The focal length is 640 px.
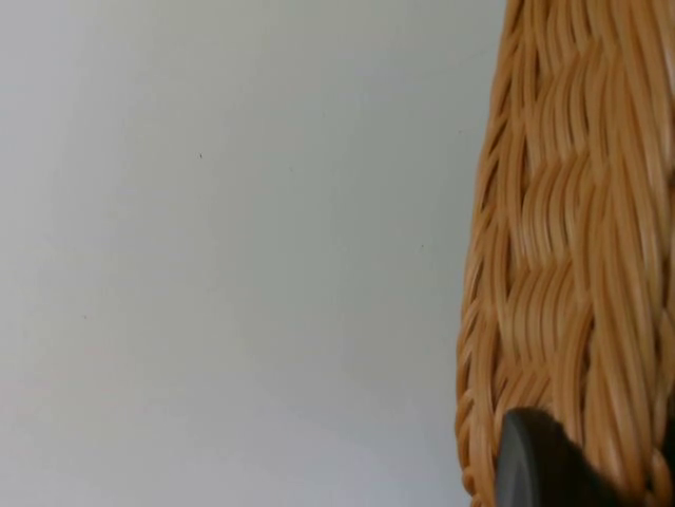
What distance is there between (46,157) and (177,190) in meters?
0.04

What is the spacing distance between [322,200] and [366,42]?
0.07 metres

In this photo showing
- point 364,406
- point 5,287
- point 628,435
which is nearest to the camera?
point 628,435

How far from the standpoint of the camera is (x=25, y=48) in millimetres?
229

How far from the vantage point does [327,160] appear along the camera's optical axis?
10.51 inches

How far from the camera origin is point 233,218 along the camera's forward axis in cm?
25.2

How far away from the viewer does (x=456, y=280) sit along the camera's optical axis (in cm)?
28.2

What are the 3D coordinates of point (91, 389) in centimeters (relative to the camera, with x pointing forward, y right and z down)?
(23.0, -8.8, 4.4)

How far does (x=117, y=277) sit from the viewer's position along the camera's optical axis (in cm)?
23.5

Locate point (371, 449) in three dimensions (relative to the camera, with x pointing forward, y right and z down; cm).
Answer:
(26.5, 1.2, 7.5)

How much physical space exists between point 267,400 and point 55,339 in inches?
3.13

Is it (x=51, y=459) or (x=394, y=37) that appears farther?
(x=394, y=37)

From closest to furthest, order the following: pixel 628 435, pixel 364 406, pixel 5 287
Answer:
pixel 628 435, pixel 5 287, pixel 364 406

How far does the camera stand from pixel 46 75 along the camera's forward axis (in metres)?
0.23

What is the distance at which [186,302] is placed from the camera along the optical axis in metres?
0.24

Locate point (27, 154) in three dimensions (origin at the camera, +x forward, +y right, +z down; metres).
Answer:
(0.227, -0.109, -0.038)

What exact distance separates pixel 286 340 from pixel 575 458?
17.1 centimetres

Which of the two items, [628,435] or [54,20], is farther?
[54,20]

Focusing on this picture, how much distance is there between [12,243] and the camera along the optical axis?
0.733ft

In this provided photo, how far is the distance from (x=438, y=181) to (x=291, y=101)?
0.07 metres

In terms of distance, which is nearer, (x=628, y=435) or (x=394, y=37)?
(x=628, y=435)

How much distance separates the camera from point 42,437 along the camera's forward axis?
22.3cm

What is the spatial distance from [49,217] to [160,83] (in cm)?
6.4
